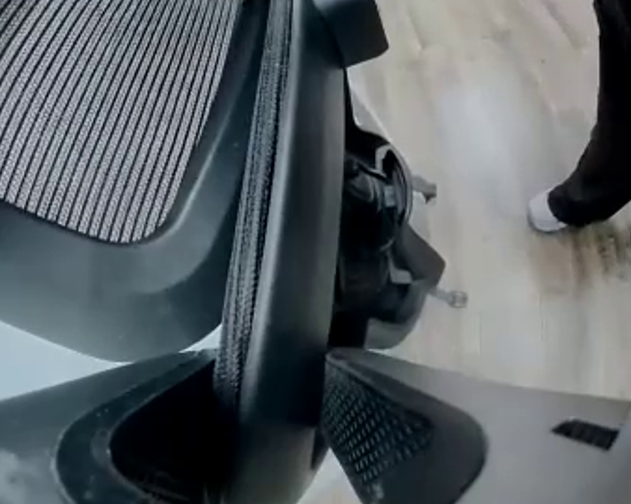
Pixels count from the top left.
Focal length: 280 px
Give me the range from the camera to the surface at x=411, y=17. In m, please. Digits only.
1.082
Say the depth of the surface at x=467, y=340. In m, please. Digits only.
0.870
Tell me how far it is between the surface at x=504, y=310 and the surface at x=471, y=122. In m, please. Digits only.
0.652
Range to the surface at x=504, y=310 in m? Digits only.
0.826
Looking at this photo, what's the depth of the surface at x=476, y=213 in m? Digits only.
0.907
How far is the surface at x=493, y=217 from where the picture was taken in m? Digits only.
0.878
distance camera the surface at x=471, y=122
In m, please. Digits only.
0.932
Checking: how far is the surface at x=497, y=357 from my camera right now in m? Digits only.
0.812
